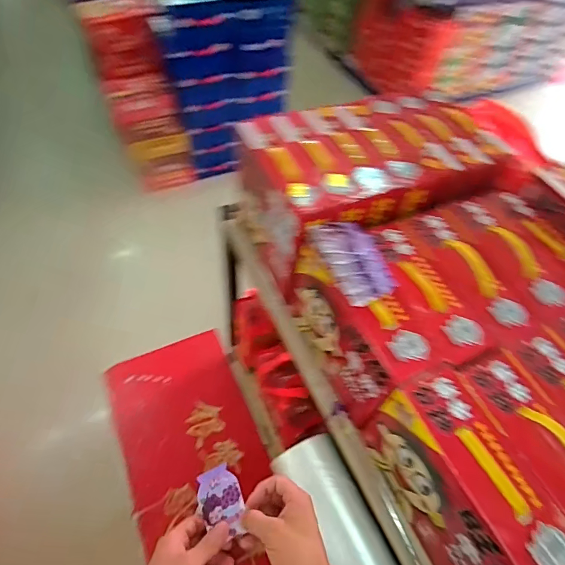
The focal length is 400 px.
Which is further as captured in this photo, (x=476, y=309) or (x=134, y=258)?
(x=134, y=258)

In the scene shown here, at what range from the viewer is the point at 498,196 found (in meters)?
0.78

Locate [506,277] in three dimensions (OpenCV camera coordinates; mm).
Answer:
(374, -9, 666)

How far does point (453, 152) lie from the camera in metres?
0.78

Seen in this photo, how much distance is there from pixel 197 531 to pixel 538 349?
54.2 centimetres

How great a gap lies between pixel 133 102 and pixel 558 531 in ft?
7.02

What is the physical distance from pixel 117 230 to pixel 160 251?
10.63 inches

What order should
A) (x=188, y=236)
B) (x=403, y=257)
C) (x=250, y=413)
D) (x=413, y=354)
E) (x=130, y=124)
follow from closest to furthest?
(x=413, y=354) → (x=403, y=257) → (x=250, y=413) → (x=130, y=124) → (x=188, y=236)

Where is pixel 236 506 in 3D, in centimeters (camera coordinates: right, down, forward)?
(-5.6, 27.3, 48.5)

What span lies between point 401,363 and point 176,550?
36.3cm

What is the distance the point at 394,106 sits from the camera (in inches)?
32.96

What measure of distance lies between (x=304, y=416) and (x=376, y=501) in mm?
437

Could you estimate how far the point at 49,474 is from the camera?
4.172ft

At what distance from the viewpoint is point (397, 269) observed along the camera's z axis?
65.8 cm

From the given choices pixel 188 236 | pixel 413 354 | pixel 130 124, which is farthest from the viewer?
pixel 188 236

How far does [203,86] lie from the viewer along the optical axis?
1.86m

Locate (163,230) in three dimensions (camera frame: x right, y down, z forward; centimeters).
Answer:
(-66.5, -29.2, 221.7)

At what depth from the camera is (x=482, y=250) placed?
687 mm

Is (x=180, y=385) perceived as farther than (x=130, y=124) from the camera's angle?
No

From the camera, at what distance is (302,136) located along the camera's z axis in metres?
0.75

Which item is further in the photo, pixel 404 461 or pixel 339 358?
pixel 339 358

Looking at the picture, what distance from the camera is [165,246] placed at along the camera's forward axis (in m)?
2.23

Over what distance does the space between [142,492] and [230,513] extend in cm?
107.6
